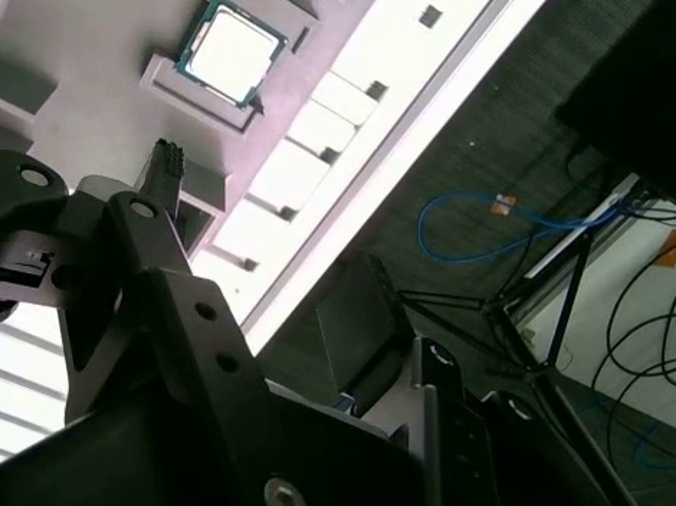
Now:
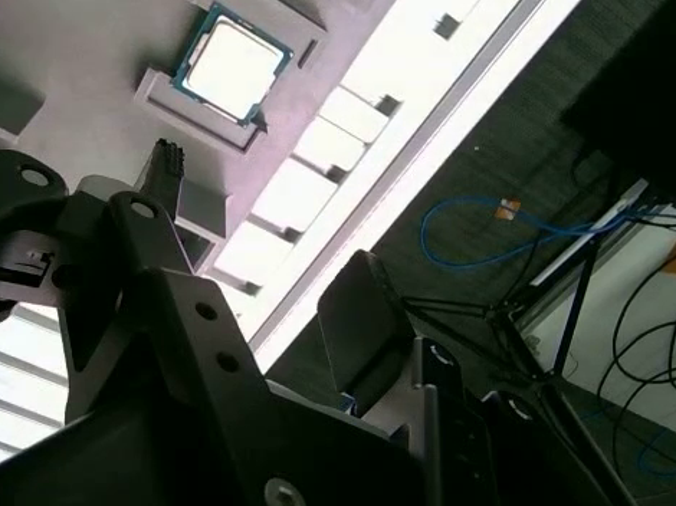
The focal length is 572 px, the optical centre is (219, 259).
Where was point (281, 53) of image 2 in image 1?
[276, 40]
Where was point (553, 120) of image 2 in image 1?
[547, 116]
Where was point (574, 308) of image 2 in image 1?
[568, 301]
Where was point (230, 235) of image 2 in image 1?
[229, 211]
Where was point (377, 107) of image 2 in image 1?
[366, 91]
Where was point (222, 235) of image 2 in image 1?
[222, 209]
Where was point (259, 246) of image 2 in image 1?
[257, 223]
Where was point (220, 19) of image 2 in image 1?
[220, 8]
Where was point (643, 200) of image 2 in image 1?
[635, 194]
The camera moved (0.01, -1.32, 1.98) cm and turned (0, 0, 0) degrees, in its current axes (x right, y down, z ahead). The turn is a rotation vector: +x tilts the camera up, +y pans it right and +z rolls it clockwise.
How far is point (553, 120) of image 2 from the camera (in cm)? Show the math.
Match in image 1: (547, 116)
Lens distortion: small
Corrected for the turn = (547, 116) rotated by (0, 0, 0) degrees = (547, 116)
Shift in x = 547 - 553 = -6 px, too small to triangulate
Depth ≈ 114.5 cm
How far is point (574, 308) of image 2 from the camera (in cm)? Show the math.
Match in image 1: (568, 301)
Lens distortion: small
Corrected for the turn = (568, 301) rotated by (0, 0, 0) degrees = (568, 301)
Shift in y = 301 - 308 = -7 px, too small to triangulate
Depth ≈ 109.2 cm
